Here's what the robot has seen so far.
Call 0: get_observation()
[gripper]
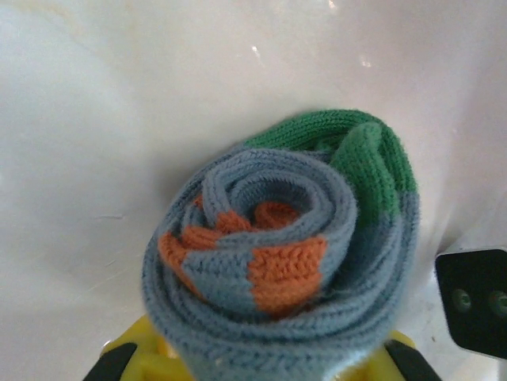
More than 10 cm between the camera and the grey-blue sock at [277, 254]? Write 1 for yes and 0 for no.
0
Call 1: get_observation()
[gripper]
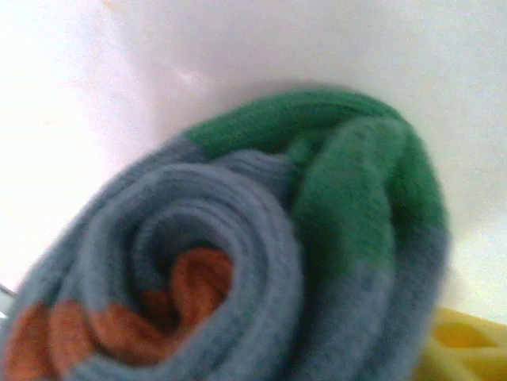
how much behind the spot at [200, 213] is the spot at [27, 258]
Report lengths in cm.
Approximately 6.4 cm.
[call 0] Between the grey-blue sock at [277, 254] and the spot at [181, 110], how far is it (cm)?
Roughly 4.1 cm.
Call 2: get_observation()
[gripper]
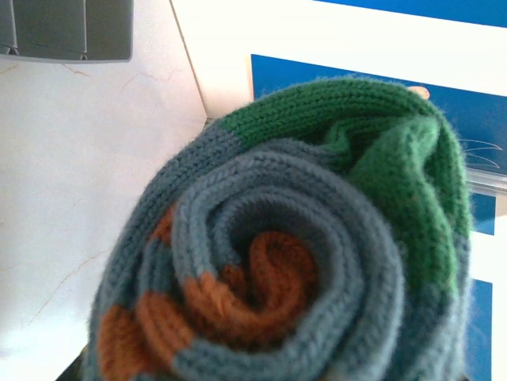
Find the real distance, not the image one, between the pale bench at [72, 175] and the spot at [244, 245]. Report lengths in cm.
I get 36.1 cm.
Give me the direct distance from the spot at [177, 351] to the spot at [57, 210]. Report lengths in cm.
~35.8 cm
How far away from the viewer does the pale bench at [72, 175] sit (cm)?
Depth: 36.3 cm.
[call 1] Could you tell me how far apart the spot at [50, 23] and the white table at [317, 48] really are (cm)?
Roughly 5.9 cm.
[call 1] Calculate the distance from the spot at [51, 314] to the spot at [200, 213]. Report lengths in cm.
approx 3.8 cm
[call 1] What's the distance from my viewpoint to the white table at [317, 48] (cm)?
Approximately 5.8 cm.
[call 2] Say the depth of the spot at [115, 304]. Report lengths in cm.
About 6.1 cm.
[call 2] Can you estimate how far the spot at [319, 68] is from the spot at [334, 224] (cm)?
Around 57.5 cm, point to point.
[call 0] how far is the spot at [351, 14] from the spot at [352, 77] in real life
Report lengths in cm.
Looks like 1.6 cm.
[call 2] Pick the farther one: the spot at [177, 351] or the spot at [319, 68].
Probably the spot at [319, 68].
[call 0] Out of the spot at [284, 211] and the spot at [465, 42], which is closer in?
Going with the spot at [284, 211].
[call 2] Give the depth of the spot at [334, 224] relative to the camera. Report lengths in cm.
It's roughly 6.2 cm from the lens.
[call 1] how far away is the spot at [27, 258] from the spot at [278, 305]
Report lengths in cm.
Estimated: 12.4 cm.
